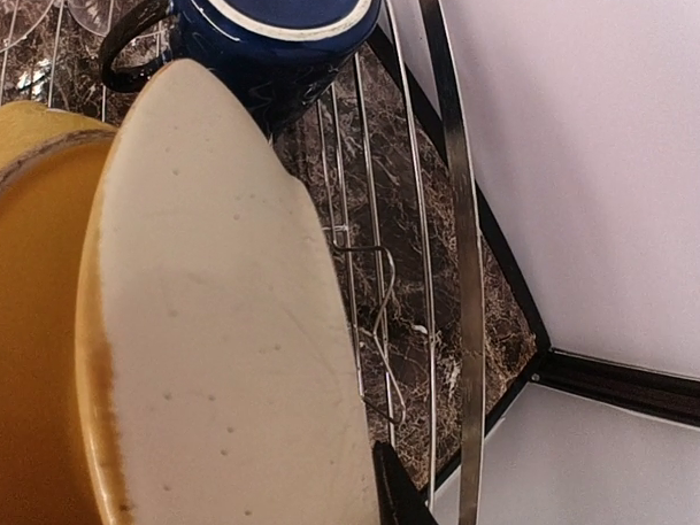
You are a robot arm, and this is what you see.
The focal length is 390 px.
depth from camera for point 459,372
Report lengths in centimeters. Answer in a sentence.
Point 459,372 sits about 30.2 centimetres away.
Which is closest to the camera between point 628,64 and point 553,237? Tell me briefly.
Point 628,64, I think.
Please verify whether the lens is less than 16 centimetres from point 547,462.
no
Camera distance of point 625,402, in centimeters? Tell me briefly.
30.1 centimetres from the camera.
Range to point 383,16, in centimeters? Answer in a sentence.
The camera is 25.8 centimetres from point 383,16.
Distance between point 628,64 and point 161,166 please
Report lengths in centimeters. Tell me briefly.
Around 23.8 centimetres.
